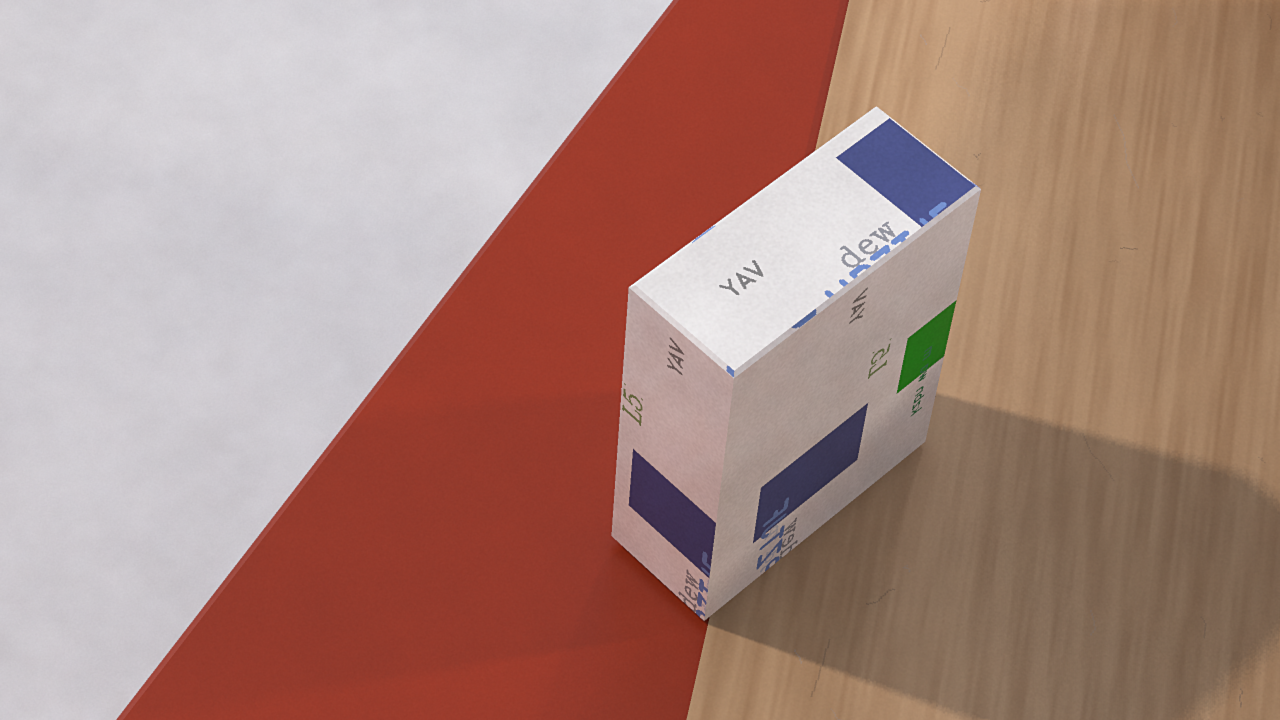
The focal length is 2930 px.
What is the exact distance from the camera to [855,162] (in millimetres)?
542

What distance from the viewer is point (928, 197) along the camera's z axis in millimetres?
538

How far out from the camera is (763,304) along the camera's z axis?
1.711 feet

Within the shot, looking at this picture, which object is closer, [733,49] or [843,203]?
[843,203]

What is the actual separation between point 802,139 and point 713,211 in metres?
0.030

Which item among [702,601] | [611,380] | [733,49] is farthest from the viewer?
[733,49]

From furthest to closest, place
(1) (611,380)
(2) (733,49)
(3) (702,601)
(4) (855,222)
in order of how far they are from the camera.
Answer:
(2) (733,49) > (1) (611,380) > (3) (702,601) > (4) (855,222)

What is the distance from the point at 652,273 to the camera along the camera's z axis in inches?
20.65

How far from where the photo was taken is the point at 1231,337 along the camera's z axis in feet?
2.061

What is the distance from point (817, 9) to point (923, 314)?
0.465ft

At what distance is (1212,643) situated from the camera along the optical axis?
0.583 meters

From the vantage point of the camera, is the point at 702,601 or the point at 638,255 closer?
the point at 702,601

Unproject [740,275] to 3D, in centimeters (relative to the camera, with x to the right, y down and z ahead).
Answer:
(1.8, -1.5, 52.5)

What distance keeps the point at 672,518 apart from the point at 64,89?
1.095 m

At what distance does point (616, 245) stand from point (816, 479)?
0.290ft

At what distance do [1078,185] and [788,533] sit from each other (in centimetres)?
12.1

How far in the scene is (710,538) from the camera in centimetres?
55.7

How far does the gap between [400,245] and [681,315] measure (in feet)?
3.393

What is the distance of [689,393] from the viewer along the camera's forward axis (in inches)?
20.83

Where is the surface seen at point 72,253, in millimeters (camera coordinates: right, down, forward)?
(-297, -56, 1531)

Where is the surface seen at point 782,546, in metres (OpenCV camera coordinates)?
(0.029, 0.037, 0.585)

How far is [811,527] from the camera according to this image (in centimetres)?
59.1
